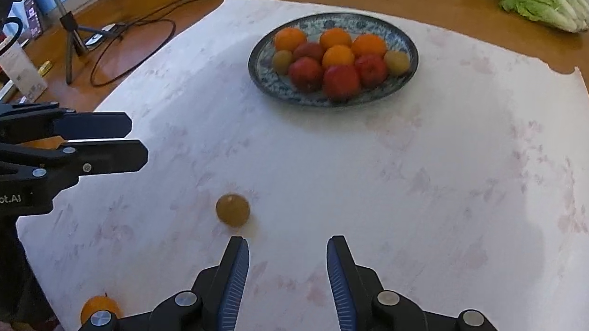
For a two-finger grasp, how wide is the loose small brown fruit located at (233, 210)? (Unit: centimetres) 2.5
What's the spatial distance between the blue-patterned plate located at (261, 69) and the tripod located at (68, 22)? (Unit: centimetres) 50.6
